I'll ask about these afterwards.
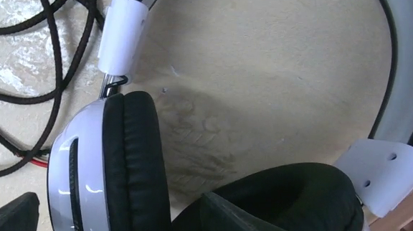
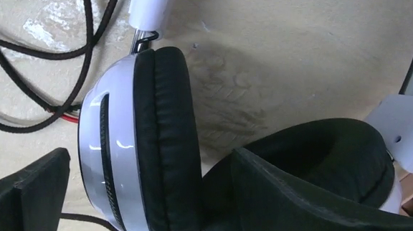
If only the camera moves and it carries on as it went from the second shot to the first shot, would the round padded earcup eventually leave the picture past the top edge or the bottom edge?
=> the bottom edge
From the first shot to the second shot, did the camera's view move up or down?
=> down
